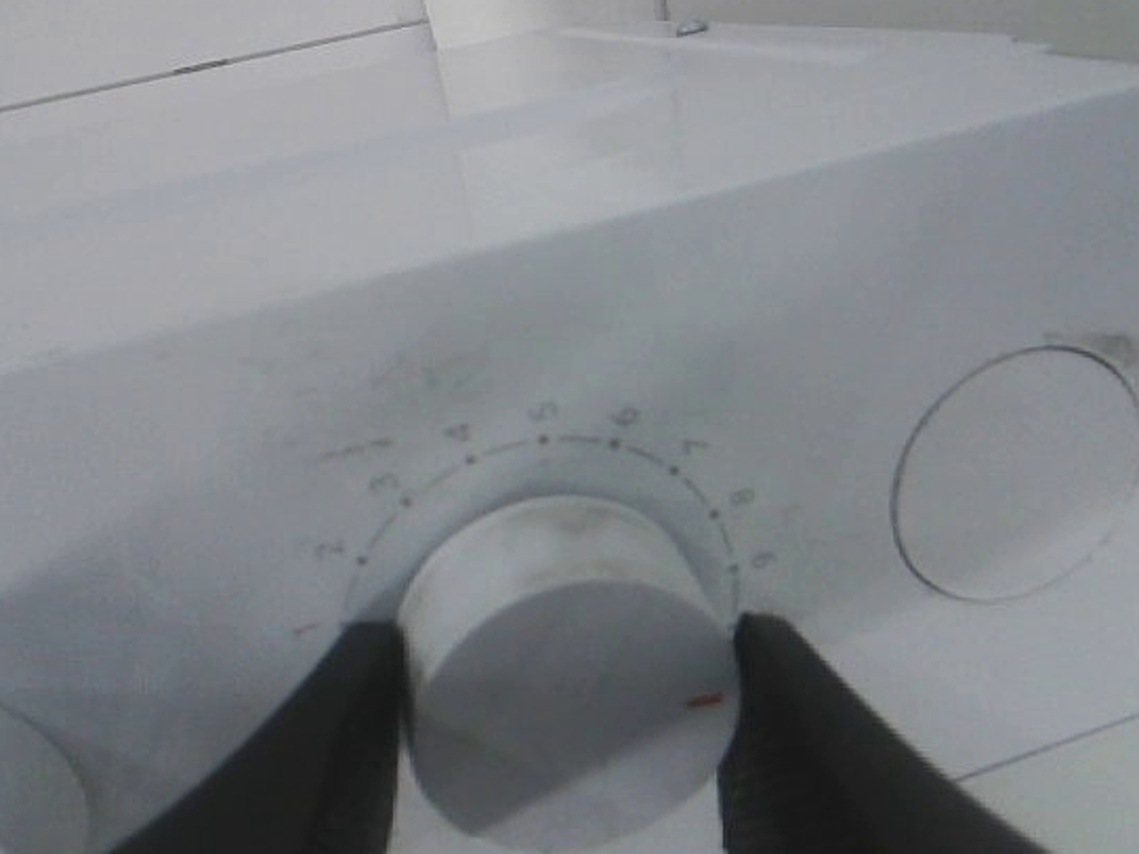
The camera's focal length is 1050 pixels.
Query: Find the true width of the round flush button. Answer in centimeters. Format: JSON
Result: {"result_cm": 3.5}
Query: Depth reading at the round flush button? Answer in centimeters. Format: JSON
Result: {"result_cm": 13.3}
